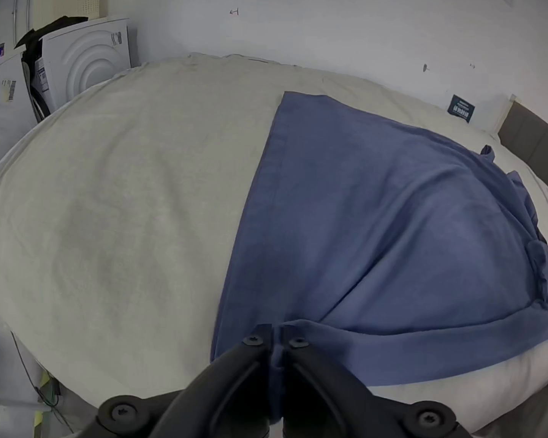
From the viewpoint of this photo, the surface at x=105, y=156 is 23.0 centimeters away.
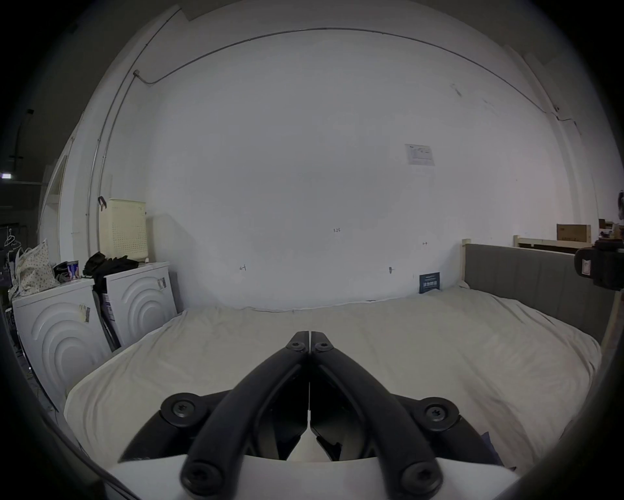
From the viewpoint of this photo, the surface at x=383, y=295 is 116.7 centimeters away.
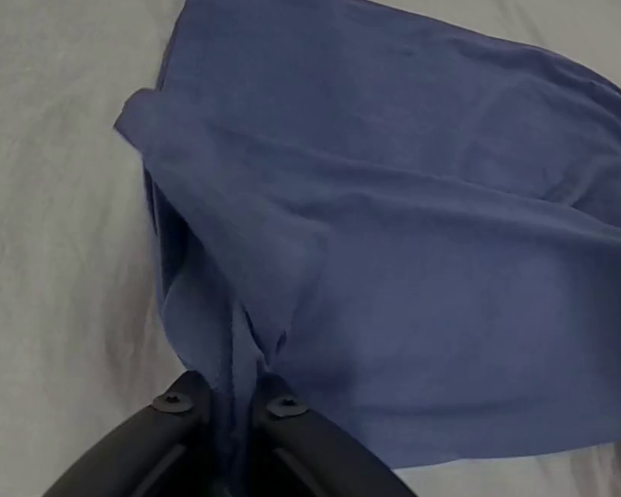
From the viewpoint of this photo, the surface at x=312, y=190 is 19.6 centimeters away.
